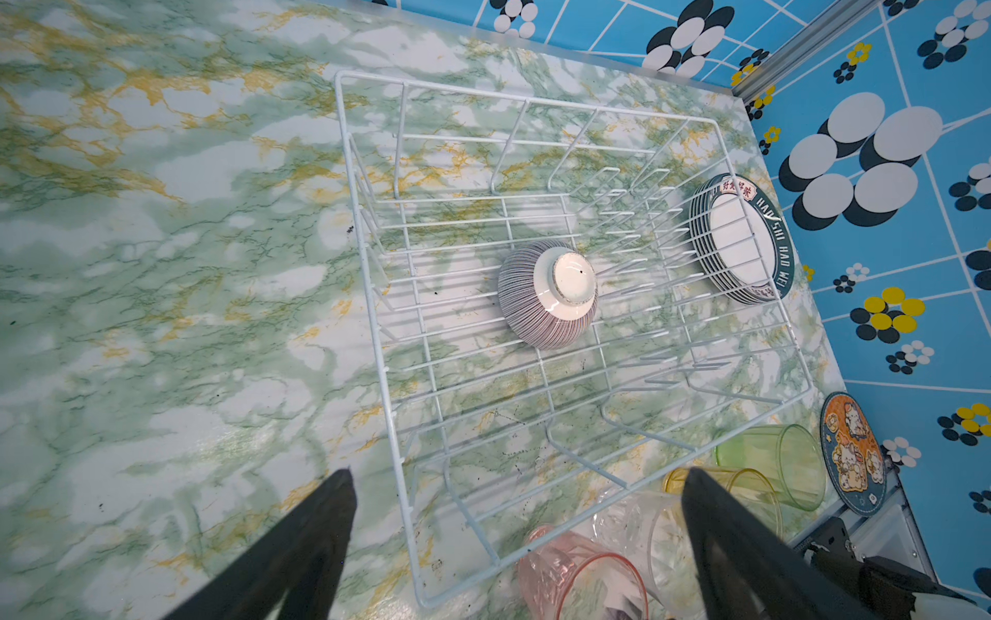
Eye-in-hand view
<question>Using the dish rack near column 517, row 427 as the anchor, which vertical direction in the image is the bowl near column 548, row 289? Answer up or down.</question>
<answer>up</answer>
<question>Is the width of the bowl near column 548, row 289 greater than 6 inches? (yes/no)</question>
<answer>no</answer>
